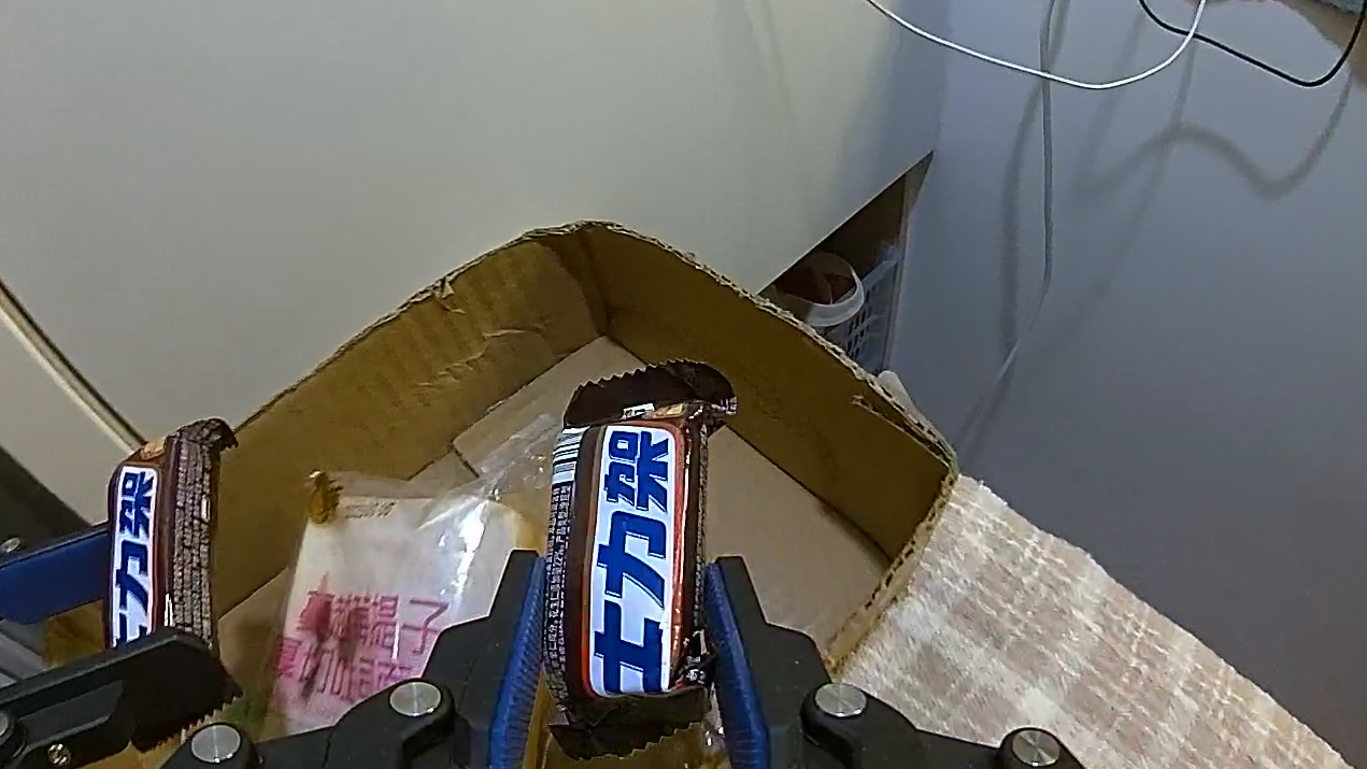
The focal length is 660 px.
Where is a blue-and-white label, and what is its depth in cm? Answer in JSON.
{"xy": [635, 554], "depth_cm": 11.1}
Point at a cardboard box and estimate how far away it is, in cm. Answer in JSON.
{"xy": [831, 481], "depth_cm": 20.0}
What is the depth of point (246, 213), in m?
0.208
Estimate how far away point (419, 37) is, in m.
0.216
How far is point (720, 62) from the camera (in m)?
0.324
